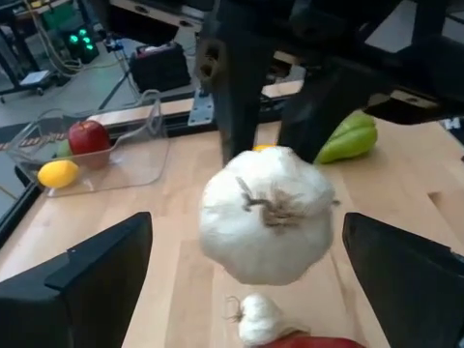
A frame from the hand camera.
Q: farther from camera: the garlic seen at (268, 194) or the red apple seen at (89, 136)?
A: the red apple
Q: Could you tell me the width of the garlic seen at (268, 194) in mm?
A: 42mm
Q: How much jaw opening does the lemon seen at (57, 174) require in mm?
A: 68mm
Q: Find the depth of the lemon seen at (57, 174). [mm]
A: 550mm
